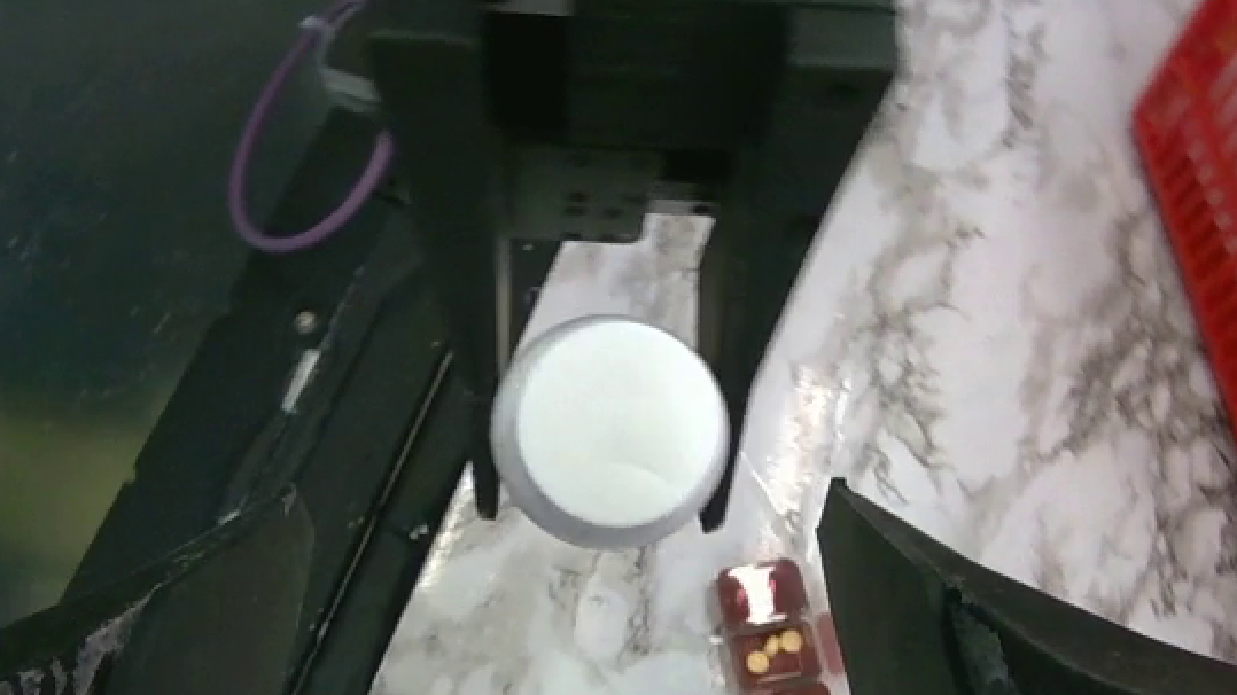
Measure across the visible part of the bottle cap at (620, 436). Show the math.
Real size ~ 4.7 cm
Edges: (496, 395), (724, 471)
Size in the image = sqrt((724 - 496)**2 + (471 - 395)**2) = 240 px
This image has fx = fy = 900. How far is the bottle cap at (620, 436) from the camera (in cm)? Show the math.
Distance = focal length * real size / size in the image = 900 * 4.7 / 240 = 17.6 cm
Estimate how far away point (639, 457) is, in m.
0.164
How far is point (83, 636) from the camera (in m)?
0.090
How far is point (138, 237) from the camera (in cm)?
50.6
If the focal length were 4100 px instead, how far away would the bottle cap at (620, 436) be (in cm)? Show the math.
Distance = focal length * real size / size in the image = 4100 * 4.7 / 240 = 80.3 cm
